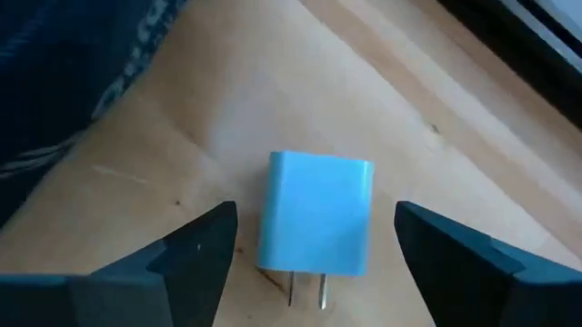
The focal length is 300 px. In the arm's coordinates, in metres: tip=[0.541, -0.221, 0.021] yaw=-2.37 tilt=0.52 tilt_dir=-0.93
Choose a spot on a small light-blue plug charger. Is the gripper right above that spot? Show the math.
Small light-blue plug charger: pixel (317, 222)
Where the gripper would land: (319, 214)
Error right in the image ≈ -0.001 m
Error up in the image ≈ -0.003 m
Image right, in the arm's axes = (cos(yaw), sin(yaw)) = (cos(-2.37), sin(-2.37)) = (-0.717, -0.697)
Image up, in the arm's axes = (-sin(yaw), cos(yaw)) = (0.697, -0.717)
Move = error right × image right + error up × image up = -0.001 × (-0.717, -0.697) + (-0.003) × (0.697, -0.717) = (-0.001, 0.003) m
New position = tip + move = (0.541, -0.221) + (-0.001, 0.003) = (0.540, -0.218) m
Length of the move = √((-0.001)² + 0.003²) = 0.003 m
Lined up (within 0.02 m)? 0.003 < 0.02, so yes
